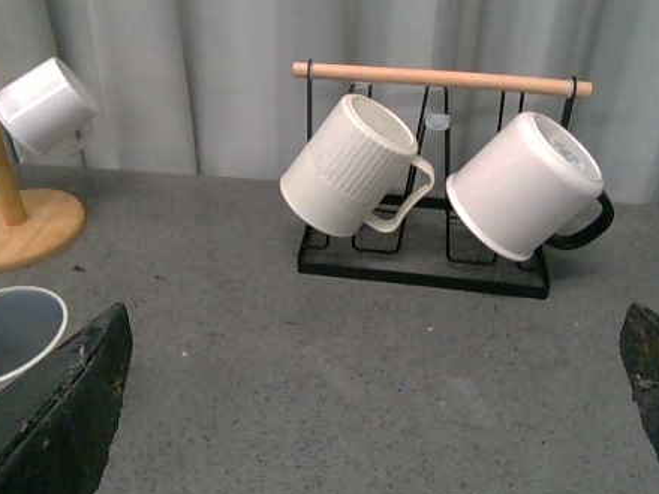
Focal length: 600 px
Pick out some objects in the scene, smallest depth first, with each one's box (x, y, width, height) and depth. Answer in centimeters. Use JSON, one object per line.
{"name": "white mug", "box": [446, 112, 168, 150], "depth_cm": 43.7}
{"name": "white mug", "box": [280, 94, 154, 143], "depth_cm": 47.6}
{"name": "black dish rack", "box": [295, 61, 283, 238], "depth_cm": 57.6}

